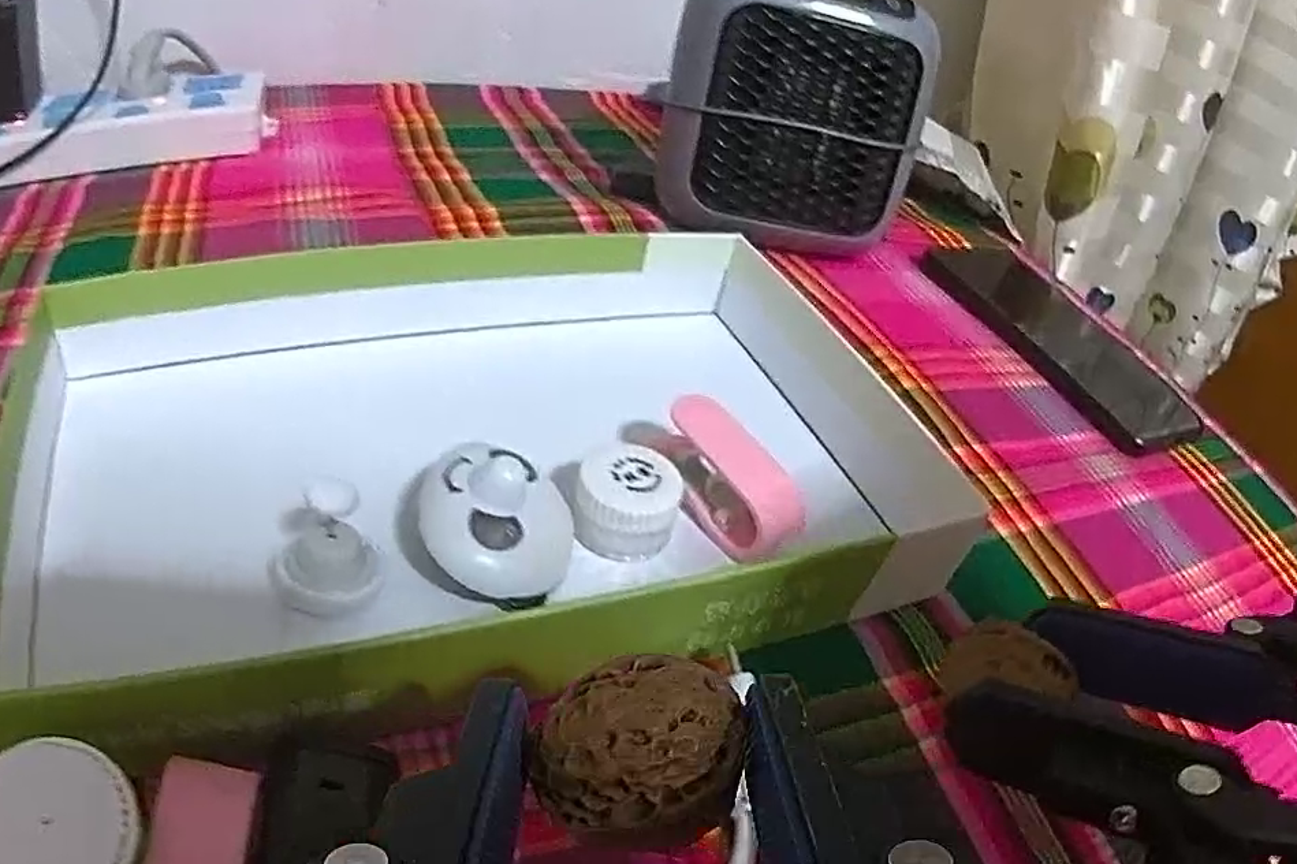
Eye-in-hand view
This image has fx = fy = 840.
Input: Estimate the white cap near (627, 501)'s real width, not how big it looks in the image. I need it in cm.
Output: about 2.7 centimetres
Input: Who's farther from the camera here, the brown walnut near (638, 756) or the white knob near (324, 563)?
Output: the white knob
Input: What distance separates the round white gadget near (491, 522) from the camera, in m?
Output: about 0.192 metres
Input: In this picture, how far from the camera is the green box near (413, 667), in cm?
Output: about 15.3 centimetres
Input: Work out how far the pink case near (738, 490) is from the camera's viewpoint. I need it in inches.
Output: about 8.5 inches
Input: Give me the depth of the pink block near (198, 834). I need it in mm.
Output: about 122 millimetres
